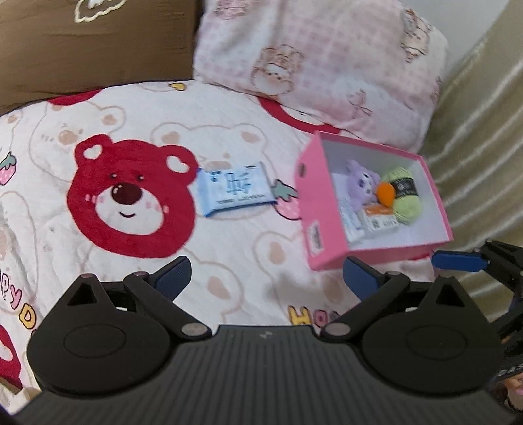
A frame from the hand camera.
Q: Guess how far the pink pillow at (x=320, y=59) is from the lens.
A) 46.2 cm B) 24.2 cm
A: A
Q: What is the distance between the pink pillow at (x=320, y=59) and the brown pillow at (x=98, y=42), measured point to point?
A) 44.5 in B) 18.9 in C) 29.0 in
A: B
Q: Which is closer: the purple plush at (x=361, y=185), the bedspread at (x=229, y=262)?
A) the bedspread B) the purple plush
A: A
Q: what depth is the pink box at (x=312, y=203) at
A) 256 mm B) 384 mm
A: B
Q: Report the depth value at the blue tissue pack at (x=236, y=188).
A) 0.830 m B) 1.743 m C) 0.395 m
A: C
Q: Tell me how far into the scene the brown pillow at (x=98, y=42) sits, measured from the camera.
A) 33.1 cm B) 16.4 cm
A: A
